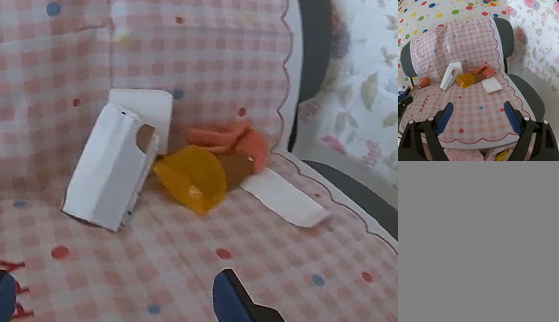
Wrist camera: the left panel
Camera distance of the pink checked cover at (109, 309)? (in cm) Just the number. 21.4
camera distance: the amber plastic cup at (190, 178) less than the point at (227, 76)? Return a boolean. true
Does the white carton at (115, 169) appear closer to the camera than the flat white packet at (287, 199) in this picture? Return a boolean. true
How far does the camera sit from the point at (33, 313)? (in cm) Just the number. 19.7
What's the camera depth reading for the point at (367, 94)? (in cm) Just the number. 66.2
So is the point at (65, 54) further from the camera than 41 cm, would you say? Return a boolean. false
